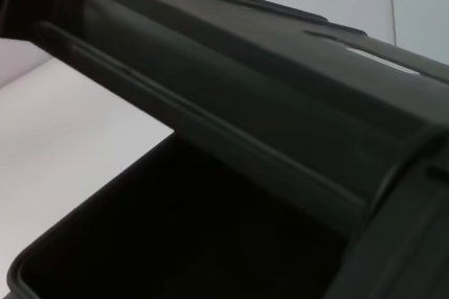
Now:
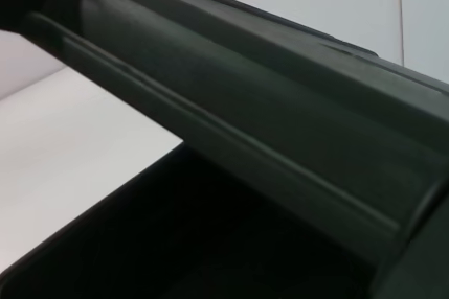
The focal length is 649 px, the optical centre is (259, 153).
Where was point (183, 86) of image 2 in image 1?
[179, 86]
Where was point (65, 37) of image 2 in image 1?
[71, 43]
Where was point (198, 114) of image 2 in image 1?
[193, 111]
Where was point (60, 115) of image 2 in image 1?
[62, 99]
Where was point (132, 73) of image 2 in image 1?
[133, 75]
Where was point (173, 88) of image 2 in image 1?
[170, 88]
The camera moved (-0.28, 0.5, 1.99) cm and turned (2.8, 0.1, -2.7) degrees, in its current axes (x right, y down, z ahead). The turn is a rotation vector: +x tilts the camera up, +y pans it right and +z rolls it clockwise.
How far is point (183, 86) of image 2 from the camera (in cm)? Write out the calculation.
Same point in image 1: (179, 86)
Lens distortion: small
Without the rotation = (179, 86) rotated by (-2.8, -0.1, 2.7) degrees = (181, 114)
Shift in y = 114 − 86 = 28 px
Pixels from centre = 114 − 153 = -39 px
Depth = (focal length × move down − pixels from centre × move ahead) ÷ shift = (649 × 0.5 − (-39) × 1.99) ÷ 28 = (324.5 − (-77.61)) ÷ 28 = 402.11 ÷ 28 = 14.4 cm
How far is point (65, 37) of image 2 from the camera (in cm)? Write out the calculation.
Same point in image 1: (71, 43)
Lens distortion: small
Without the rotation = (71, 43) rotated by (-2.8, -0.1, 2.7) degrees = (76, 67)
Shift in y = 67 − 37 = 30 px
Pixels from centre = 67 − 153 = -86 px
Depth = (focal length × move down − pixels from centre × move ahead) ÷ shift = (649 × 0.5 − (-86) × 1.99) ÷ 30 = (324.5 − (-171.14)) ÷ 30 = 495.64 ÷ 30 = 16.5 cm
